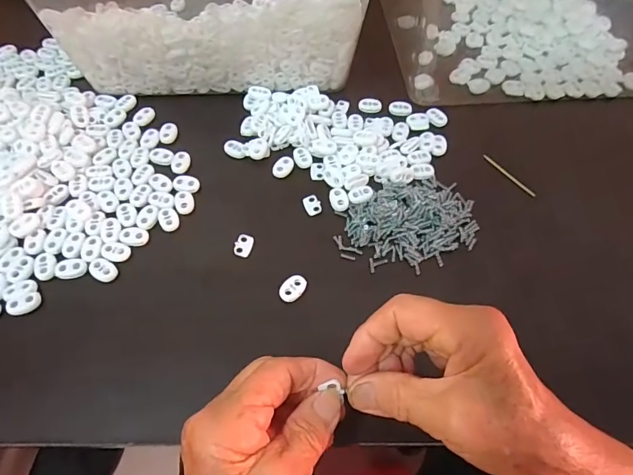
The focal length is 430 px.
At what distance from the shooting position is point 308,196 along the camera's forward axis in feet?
1.204

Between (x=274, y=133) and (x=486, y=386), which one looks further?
(x=274, y=133)

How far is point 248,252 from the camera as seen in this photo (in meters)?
0.340

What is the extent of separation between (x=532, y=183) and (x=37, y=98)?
46.7 cm

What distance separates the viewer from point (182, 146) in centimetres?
39.2

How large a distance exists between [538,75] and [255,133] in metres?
0.305

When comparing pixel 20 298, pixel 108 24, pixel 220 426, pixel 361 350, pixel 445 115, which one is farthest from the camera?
pixel 445 115

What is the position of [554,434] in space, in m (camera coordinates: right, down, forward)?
(0.104, 0.086, 0.185)

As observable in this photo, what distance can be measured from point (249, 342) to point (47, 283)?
0.159 m

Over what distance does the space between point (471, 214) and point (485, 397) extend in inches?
8.05

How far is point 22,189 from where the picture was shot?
346 millimetres

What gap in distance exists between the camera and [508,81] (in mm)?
443

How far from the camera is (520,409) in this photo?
18.4cm

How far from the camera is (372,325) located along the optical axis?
21.8 centimetres

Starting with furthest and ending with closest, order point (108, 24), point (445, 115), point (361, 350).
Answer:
point (445, 115), point (108, 24), point (361, 350)

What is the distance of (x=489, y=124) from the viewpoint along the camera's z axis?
1.361ft

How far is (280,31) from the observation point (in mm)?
369

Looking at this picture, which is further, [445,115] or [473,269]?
[445,115]

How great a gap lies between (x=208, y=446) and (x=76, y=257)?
22.1cm

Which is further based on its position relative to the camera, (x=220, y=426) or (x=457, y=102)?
(x=457, y=102)

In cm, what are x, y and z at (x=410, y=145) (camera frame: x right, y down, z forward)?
(8.7, -8.5, 39.4)

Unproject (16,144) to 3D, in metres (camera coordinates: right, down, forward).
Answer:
(-0.264, -0.081, 0.373)

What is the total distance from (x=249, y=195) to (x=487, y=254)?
204 millimetres
